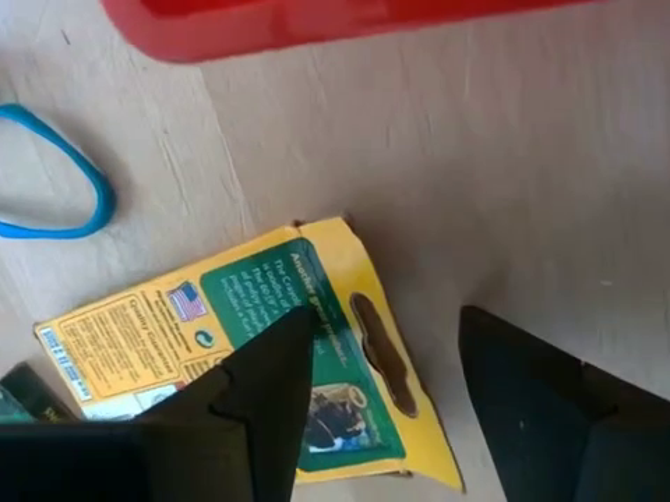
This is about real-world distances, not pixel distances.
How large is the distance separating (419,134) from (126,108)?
77mm

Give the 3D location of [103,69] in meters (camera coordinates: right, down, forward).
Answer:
(-0.059, -0.047, 0.118)

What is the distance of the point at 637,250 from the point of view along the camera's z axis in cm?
9.4

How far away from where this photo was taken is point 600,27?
8.4 cm

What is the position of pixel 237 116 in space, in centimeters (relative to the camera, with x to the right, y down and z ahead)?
(-2.4, -3.3, 11.1)

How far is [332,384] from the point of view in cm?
11.8

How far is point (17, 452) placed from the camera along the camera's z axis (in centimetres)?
3.6

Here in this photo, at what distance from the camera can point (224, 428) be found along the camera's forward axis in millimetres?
51

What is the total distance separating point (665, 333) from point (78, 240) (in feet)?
0.520

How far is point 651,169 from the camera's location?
89mm

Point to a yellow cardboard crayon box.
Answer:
[243,296]

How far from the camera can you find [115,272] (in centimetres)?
13.9

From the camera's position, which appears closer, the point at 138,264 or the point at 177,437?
the point at 177,437

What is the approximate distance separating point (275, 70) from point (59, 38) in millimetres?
61

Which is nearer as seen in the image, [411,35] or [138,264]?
[411,35]

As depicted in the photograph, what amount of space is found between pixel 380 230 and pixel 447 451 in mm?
64

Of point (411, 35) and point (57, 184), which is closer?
point (411, 35)

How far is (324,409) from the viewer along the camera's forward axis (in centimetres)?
12.1
